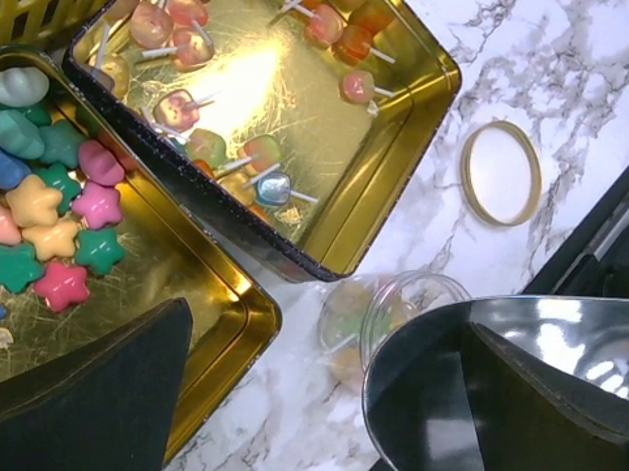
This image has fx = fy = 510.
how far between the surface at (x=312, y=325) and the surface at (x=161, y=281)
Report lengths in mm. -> 99 mm.
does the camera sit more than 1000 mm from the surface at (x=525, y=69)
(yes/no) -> No.
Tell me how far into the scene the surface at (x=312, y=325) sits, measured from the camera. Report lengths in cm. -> 32.4 cm.
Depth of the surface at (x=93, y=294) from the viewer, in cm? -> 26.3 cm.
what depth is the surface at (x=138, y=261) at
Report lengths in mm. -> 275 mm.
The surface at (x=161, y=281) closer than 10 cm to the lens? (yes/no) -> No.
